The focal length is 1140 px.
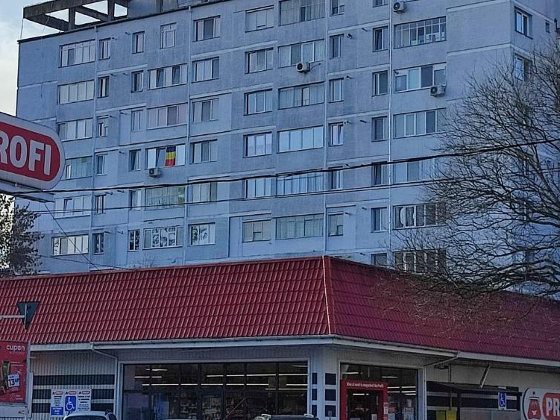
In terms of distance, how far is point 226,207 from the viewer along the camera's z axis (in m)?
74.6

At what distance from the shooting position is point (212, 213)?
74.8 metres

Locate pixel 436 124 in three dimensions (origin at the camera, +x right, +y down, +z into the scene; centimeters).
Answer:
(899, -492, 6576)

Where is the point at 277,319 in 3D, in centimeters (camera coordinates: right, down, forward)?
(-6, 293, 3049)

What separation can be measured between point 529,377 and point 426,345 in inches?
326

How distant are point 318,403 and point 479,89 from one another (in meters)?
11.6

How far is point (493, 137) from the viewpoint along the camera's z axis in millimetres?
33606

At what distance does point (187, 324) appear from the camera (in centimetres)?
3195

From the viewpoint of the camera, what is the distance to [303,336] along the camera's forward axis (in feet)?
96.9

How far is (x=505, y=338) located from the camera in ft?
118

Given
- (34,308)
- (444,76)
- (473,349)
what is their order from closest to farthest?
(34,308) < (473,349) < (444,76)

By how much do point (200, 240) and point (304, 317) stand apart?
45.5m

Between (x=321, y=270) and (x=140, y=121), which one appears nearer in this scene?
(x=321, y=270)

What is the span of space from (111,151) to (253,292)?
161 ft

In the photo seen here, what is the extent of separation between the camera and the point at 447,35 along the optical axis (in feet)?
218

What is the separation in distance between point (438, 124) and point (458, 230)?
32489 millimetres

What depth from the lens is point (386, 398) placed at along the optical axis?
33.0 m

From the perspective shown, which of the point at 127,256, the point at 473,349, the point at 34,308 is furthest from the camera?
the point at 127,256

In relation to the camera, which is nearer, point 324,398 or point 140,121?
point 324,398

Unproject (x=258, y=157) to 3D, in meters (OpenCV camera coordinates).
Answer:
(-1.38, -3.38, 72.85)

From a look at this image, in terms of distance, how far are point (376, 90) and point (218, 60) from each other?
471 inches

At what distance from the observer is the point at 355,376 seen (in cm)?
3213

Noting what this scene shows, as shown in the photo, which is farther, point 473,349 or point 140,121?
point 140,121
